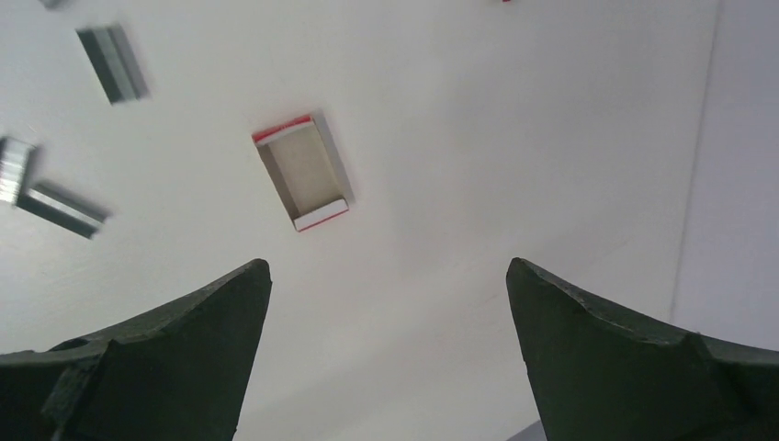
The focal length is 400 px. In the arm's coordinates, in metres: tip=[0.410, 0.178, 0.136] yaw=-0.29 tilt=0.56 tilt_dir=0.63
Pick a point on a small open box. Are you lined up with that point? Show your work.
Small open box: pixel (304, 171)
Where the gripper would land: (317, 165)
Gap right in the picture ≈ -0.008 m
Gap up in the picture ≈ -0.004 m
Picture right, in the arm's axes = (cos(yaw), sin(yaw)) = (cos(-0.29), sin(-0.29)) = (0.958, -0.286)
Picture up, in the arm's axes = (-sin(yaw), cos(yaw)) = (0.286, 0.958)
Move = gap right × picture right + gap up × picture up = -0.008 × (0.958, -0.286) + (-0.004) × (0.286, 0.958) = (-0.009, -0.002) m
New position = tip + move = (0.410, 0.178) + (-0.009, -0.002) = (0.401, 0.176) m
Distance to move = √((-0.009)² + (-0.002)²) = 0.009 m
Lined up (within 0.02 m)? 0.009 < 0.02, so yes
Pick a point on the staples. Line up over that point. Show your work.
Staples: pixel (113, 62)
Where the gripper would land: (317, 165)
Gap right in the picture ≈ -0.098 m
Gap up in the picture ≈ 0.066 m
Picture right, in the arm's axes = (cos(yaw), sin(yaw)) = (cos(-0.29), sin(-0.29)) = (0.958, -0.286)
Picture up, in the arm's axes = (-sin(yaw), cos(yaw)) = (0.286, 0.958)
Move = gap right × picture right + gap up × picture up = -0.098 × (0.958, -0.286) + 0.066 × (0.286, 0.958) = (-0.075, 0.091) m
New position = tip + move = (0.410, 0.178) + (-0.075, 0.091) = (0.335, 0.269) m
Distance to move = √((-0.075)² + 0.091²) = 0.118 m
Already lined up (within 0.02 m)? 0.118 ≥ 0.02, so no
